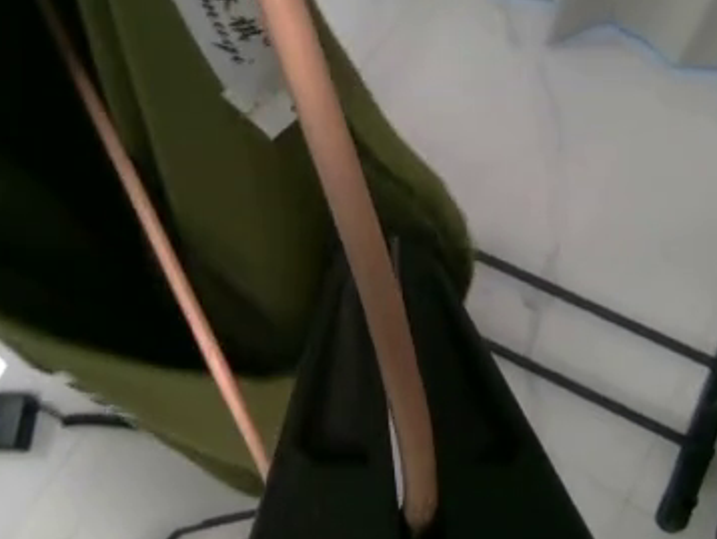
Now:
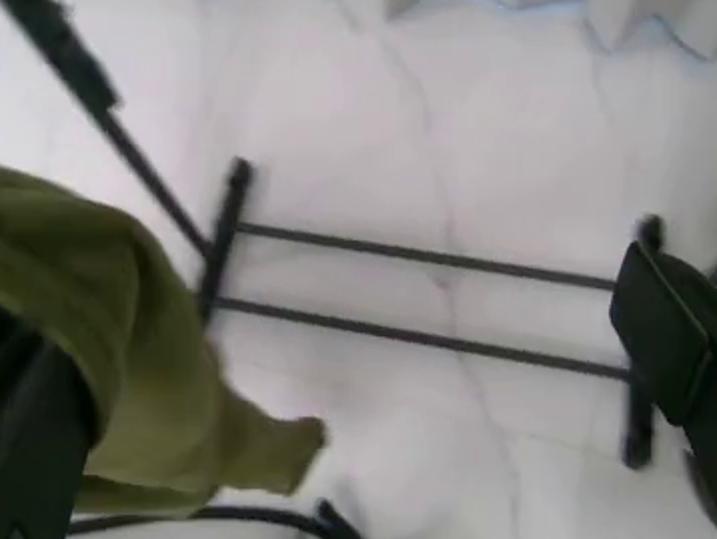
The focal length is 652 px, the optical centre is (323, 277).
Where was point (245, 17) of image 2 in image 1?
[412, 5]
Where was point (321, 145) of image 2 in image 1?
[452, 145]
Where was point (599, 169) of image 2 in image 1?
[714, 242]
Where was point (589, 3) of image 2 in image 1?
out of view
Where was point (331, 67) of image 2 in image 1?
[481, 74]
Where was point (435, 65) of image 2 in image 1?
[582, 99]
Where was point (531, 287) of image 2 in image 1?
[615, 334]
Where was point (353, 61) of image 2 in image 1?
[504, 74]
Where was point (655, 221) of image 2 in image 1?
out of view
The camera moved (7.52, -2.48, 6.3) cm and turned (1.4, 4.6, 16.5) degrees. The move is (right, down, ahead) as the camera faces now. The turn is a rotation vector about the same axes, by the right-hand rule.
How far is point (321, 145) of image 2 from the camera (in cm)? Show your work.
Match in image 1: (452, 145)
Lens distortion: small
Corrected for the turn = (452, 145) rotated by (-1.4, -4.6, -16.5) degrees = (359, 139)
Parallax in x = 359 - 321 = 38 px
Pixels from centre = 359 - 323 = 36 px
Depth = (focal length * move right - pixels from centre * move ahead) / parallax = (652 * 7.52 - 36 * 6.3) / 38 = (4903.04 - 226.8) / 38 = 4676.24 / 38 = 123.1 cm
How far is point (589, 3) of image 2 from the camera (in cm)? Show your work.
Match in image 1: out of view, so can't triangulate
Estimated depth: about 120.7 cm
